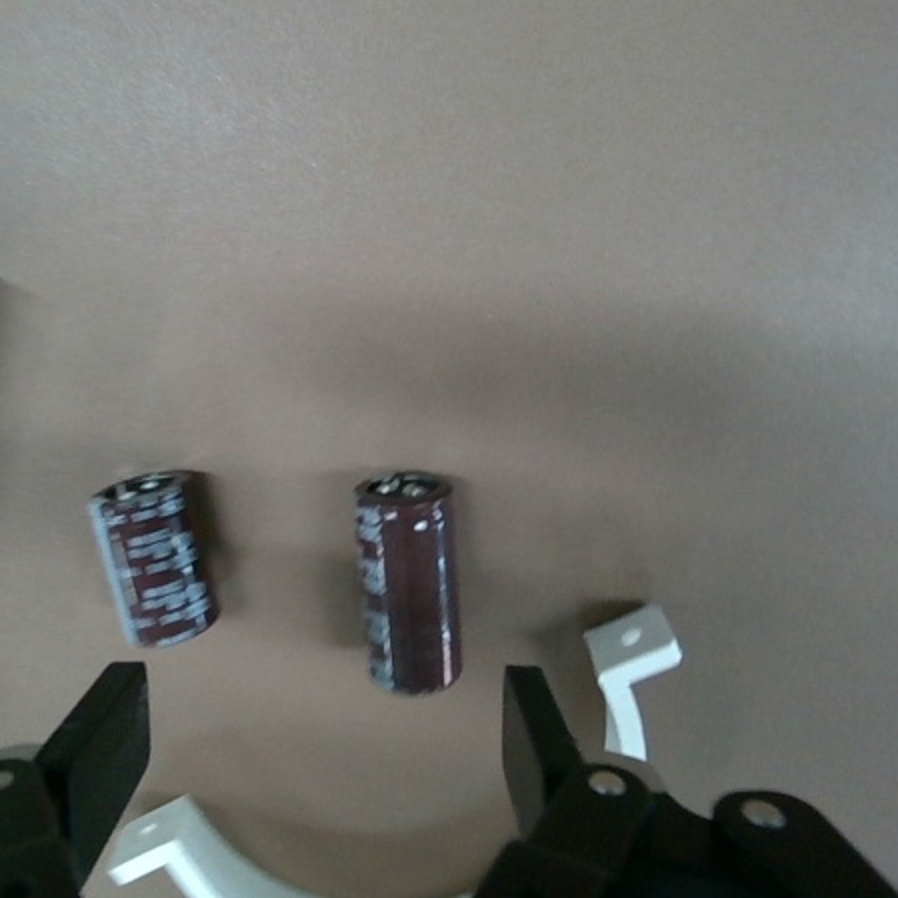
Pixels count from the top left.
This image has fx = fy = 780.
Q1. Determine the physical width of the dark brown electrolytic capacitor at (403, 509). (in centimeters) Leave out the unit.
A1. 2.7

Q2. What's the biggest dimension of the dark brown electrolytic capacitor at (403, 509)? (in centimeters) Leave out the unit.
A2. 6.6

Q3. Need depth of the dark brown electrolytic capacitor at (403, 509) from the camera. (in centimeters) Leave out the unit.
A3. 21.9

